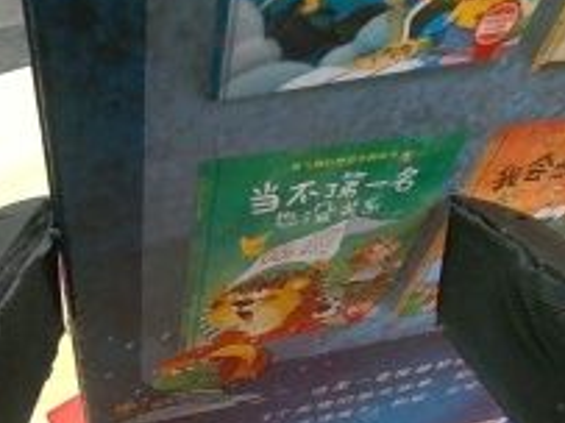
* **depth excess of the spot at pixel (x=332, y=379) over the spot at pixel (x=340, y=87) (cm):** 8.7
* **depth excess of the spot at pixel (x=285, y=421) over the spot at pixel (x=107, y=201) (cm):** 9.9
* **depth excess of the spot at pixel (x=321, y=304) over the spot at pixel (x=146, y=48) (cm):** 5.6
* **depth of the spot at pixel (x=407, y=254) (cm):** 11.4
* **est. distance the spot at pixel (x=107, y=201) to the spot at pixel (x=146, y=48) (cm):** 2.3
* **measured distance the spot at pixel (x=321, y=304) to the spot at pixel (x=332, y=379) (cm):** 5.2
